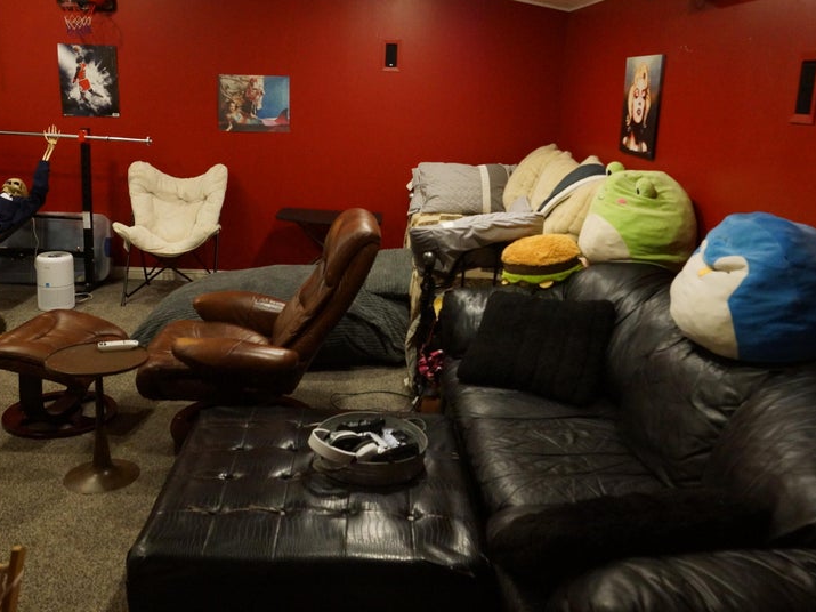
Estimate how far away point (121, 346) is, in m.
2.82
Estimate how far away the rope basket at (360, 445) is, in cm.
210.0
